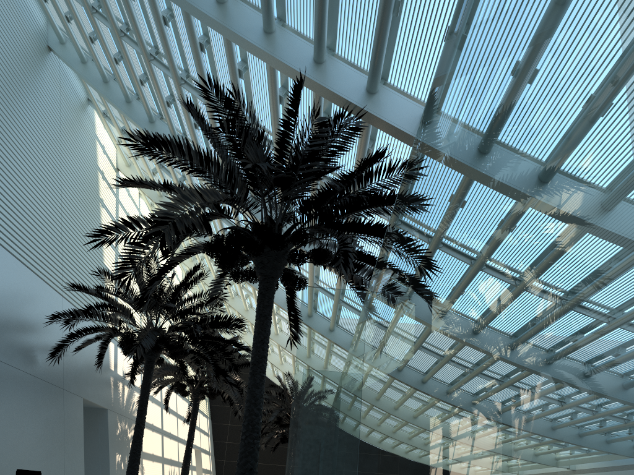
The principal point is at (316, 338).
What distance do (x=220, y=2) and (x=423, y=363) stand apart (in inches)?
348

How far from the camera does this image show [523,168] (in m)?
1.02

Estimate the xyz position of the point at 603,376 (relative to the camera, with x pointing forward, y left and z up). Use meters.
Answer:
(0.67, -0.36, -0.05)

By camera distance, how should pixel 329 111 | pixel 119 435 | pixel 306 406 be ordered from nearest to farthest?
pixel 306 406, pixel 329 111, pixel 119 435

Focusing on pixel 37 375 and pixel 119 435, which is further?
pixel 119 435

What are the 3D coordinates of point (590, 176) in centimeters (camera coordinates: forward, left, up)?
(75, -38, 22)

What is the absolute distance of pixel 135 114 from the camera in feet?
49.4

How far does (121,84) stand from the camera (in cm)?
1450

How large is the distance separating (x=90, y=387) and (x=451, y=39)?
1562cm

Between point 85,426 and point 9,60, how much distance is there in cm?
1008

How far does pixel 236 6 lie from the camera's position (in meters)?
8.53

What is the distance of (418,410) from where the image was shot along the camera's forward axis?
182cm

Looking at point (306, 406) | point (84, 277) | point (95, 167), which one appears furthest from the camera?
point (95, 167)

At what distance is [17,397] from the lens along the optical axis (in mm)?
11322

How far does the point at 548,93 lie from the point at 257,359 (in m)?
6.67

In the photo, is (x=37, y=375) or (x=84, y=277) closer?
(x=37, y=375)

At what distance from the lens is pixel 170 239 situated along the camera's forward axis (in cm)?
618

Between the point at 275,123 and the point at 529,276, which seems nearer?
the point at 529,276

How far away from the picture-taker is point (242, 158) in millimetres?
6891

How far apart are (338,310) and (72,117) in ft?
54.3

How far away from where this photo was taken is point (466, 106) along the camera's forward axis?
1.50 metres

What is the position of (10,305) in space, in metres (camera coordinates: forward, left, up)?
(11.52, 6.55, 0.70)

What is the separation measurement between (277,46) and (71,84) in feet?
39.8
